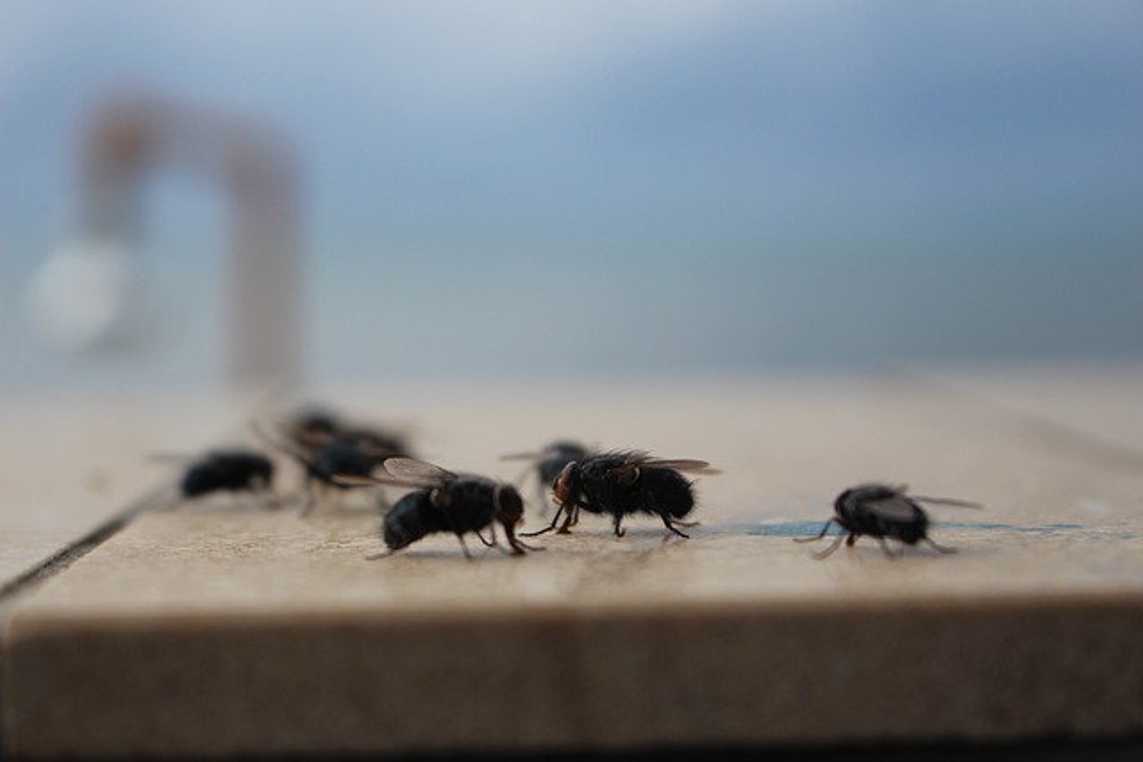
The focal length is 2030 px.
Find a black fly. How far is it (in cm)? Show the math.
Position in the image: (443, 505)
Edges: (338, 480), (522, 516)
Apparent size = sqrt((522 - 338)**2 + (516 - 480)**2) = 187 px
Physical size ~ 1.2 cm
Distance from the camera = focal length * physical size / apparent size = 2030 * 1.2 / 187 = 13.0 cm
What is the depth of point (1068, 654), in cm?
10.6
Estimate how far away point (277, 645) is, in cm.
10.5
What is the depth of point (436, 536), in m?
0.133
